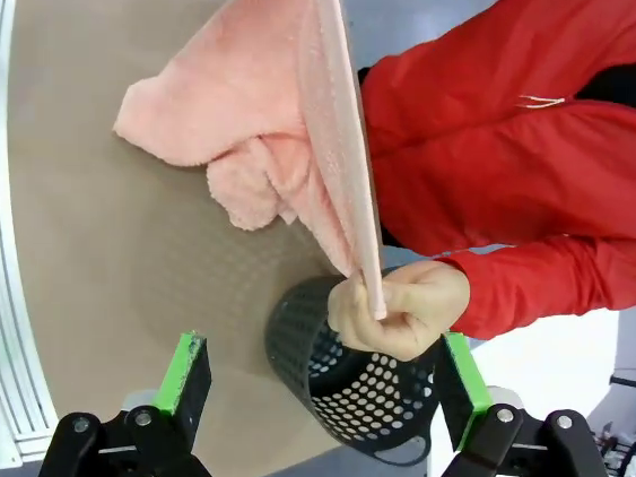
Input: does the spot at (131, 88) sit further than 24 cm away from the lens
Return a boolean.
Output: True
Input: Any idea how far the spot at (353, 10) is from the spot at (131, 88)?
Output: ~162.2 cm
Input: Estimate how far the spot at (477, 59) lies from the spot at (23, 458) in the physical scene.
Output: ~101.9 cm
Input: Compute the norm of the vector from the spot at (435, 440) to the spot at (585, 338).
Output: ~79.5 cm
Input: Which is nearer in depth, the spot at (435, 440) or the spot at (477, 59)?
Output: The spot at (477, 59)
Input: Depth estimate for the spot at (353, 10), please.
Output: ~179.4 cm
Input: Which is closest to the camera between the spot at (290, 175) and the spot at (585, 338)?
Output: The spot at (290, 175)
